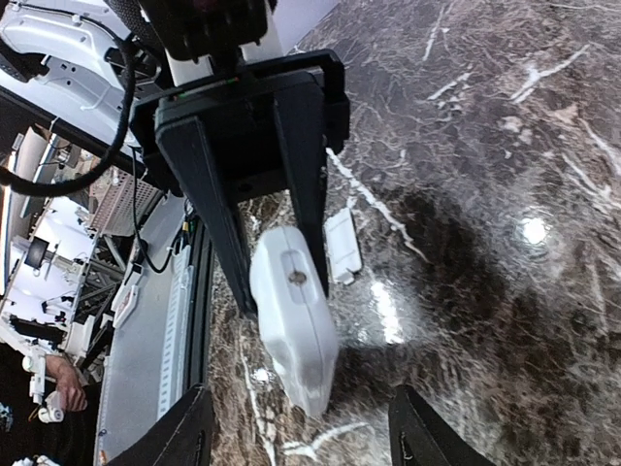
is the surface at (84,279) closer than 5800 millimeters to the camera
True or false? true
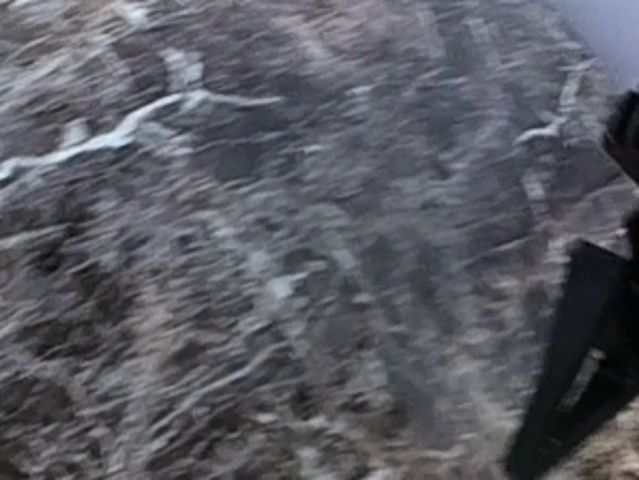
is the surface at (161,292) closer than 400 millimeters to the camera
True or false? true
